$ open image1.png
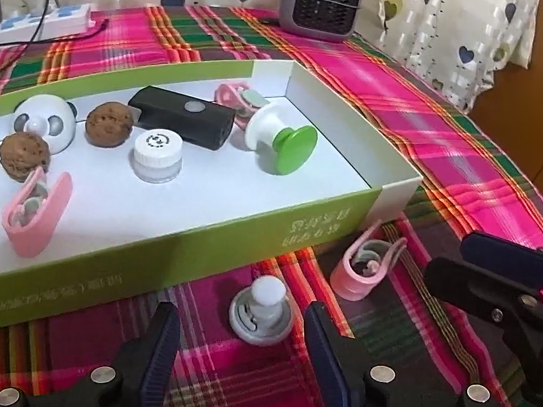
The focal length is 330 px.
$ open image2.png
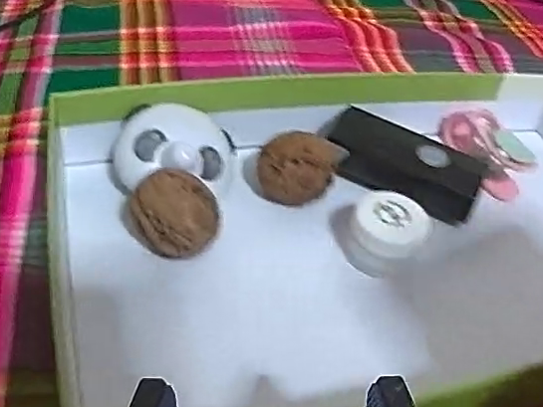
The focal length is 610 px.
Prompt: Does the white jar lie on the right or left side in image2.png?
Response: right

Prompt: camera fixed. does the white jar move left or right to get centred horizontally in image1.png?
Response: right

